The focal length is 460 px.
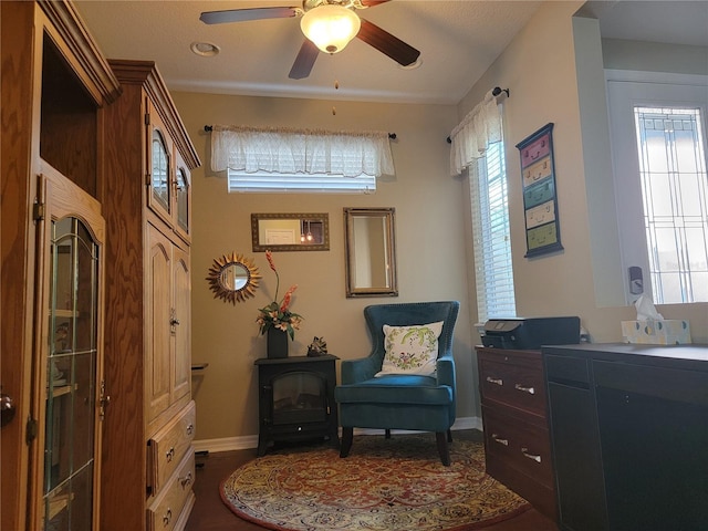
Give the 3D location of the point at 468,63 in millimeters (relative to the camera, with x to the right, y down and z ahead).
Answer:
(859, -1515, 3414)

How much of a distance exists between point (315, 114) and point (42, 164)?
2909 millimetres

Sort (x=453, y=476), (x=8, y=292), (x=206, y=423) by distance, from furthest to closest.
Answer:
1. (x=206, y=423)
2. (x=453, y=476)
3. (x=8, y=292)

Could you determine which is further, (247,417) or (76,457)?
(247,417)

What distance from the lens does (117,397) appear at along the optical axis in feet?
5.44

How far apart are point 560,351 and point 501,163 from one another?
6.06 feet

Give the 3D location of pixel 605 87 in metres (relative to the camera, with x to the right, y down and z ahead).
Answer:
(1.39, -0.98, 2.52)

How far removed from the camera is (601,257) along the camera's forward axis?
2.36 metres

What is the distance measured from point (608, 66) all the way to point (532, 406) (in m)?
2.06

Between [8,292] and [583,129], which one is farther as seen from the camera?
[583,129]

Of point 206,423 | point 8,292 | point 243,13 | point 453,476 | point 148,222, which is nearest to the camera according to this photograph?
point 8,292

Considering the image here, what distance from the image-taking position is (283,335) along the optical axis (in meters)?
3.47

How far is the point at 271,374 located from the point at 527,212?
208 cm

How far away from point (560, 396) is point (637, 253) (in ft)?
3.41

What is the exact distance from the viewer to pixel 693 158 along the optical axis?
8.43 ft

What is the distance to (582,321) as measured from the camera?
7.98ft

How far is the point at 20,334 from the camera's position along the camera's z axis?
1095 millimetres

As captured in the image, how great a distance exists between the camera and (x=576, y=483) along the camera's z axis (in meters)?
1.79

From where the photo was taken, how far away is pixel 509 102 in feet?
10.4

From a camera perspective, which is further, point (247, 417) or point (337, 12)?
point (247, 417)

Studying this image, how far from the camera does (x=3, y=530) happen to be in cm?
106

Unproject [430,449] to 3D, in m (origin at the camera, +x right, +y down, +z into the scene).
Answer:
(0.54, 1.28, 3.17)

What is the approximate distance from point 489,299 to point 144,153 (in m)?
2.78
